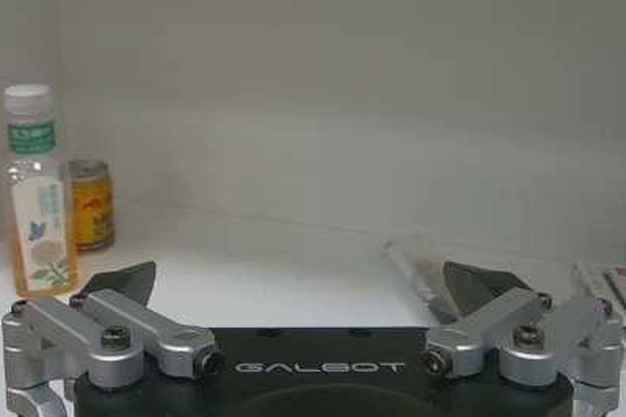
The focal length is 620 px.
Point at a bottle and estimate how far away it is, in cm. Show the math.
Position in the image: (38, 198)
Opposite edges: (3, 194), (68, 186)
Span in pixels = √((68 − 3)² + (194 − 186)²) = 65 px
Actual span ≈ 5.7 cm
Distance from the camera = focal length × actual span ÷ span in pixels = 620 × 5.7 ÷ 65 = 54.4 cm
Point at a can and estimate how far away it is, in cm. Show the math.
Position in the image: (90, 174)
Opposite edges: (89, 161), (97, 250)
Span in pixels = √((97 − 89)² + (250 − 161)²) = 89 px
Actual span ≈ 9.8 cm
Distance from the camera = focal length × actual span ÷ span in pixels = 620 × 9.8 ÷ 89 = 68.3 cm
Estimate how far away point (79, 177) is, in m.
0.654
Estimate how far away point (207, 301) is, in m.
0.608
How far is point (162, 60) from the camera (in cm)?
74.4
